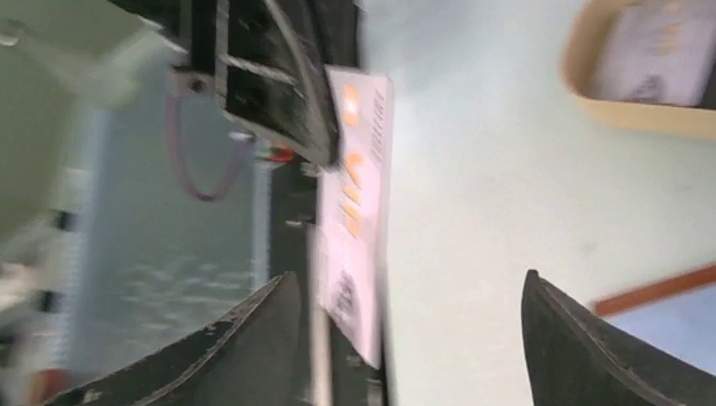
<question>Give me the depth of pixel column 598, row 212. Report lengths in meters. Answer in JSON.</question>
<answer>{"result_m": 0.378}</answer>
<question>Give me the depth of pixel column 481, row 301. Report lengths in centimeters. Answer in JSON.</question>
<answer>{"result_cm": 40.9}</answer>
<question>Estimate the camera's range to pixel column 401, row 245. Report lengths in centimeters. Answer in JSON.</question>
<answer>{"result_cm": 47.5}</answer>
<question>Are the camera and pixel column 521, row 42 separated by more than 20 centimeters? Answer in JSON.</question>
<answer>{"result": true}</answer>
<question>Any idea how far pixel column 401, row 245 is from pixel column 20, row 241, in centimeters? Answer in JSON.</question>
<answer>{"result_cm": 67.5}</answer>
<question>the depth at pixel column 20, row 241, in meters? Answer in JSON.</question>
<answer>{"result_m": 0.884}</answer>
